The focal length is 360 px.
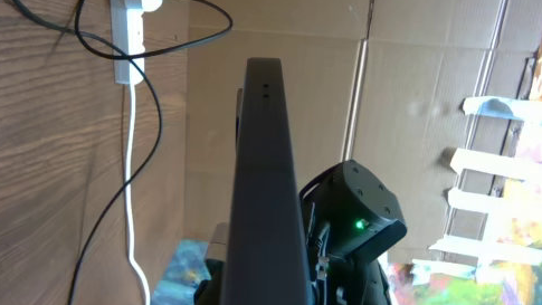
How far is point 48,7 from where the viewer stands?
1.121 ft

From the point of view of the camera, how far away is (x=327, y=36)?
3.000 ft

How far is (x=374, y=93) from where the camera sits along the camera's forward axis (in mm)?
948

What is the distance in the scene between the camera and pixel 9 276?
312 millimetres

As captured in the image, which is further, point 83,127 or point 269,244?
point 83,127

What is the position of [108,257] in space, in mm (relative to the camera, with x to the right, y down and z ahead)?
(-248, 161, 534)

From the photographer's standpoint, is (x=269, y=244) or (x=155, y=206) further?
(x=155, y=206)

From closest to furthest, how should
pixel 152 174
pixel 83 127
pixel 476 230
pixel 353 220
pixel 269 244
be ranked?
pixel 269 244 → pixel 353 220 → pixel 83 127 → pixel 152 174 → pixel 476 230

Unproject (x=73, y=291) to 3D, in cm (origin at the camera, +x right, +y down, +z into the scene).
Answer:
(-24.4, 17.1, 42.6)

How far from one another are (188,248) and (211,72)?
1.717 feet

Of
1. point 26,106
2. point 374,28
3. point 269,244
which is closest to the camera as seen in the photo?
point 269,244

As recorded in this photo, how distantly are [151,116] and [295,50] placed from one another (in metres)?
0.42

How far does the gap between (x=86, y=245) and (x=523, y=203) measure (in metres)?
1.08

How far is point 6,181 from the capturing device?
11.81 inches

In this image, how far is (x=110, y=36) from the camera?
0.48 m

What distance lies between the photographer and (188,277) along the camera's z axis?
3.599 feet

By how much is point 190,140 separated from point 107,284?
0.51 meters

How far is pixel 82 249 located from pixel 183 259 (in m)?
0.66

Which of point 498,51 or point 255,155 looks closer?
point 255,155

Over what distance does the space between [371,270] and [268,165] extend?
0.903 feet

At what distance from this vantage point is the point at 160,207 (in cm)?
79.4

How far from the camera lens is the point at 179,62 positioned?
845 millimetres

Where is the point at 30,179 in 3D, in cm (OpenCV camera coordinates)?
(-23.2, 2.6, 33.3)
